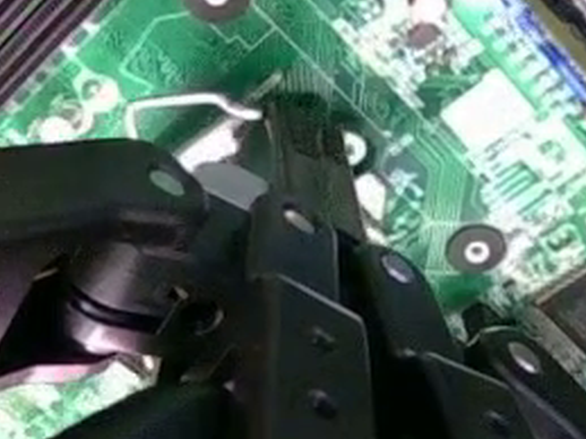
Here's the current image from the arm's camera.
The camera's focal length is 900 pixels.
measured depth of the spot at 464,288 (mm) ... 193
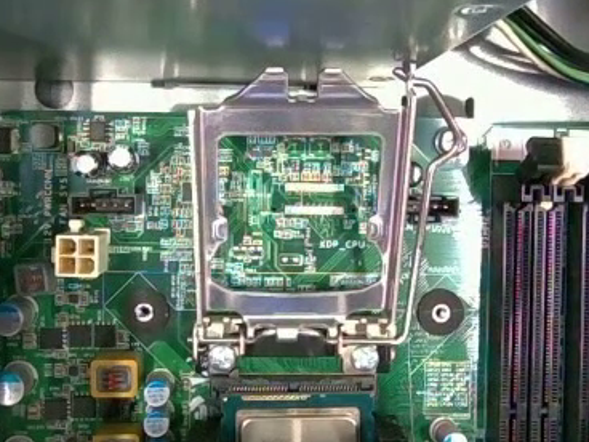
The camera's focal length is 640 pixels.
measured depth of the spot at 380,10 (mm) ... 94
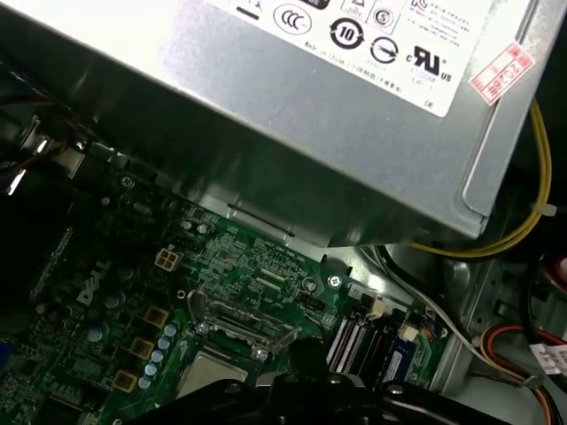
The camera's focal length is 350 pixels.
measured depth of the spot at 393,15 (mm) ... 71
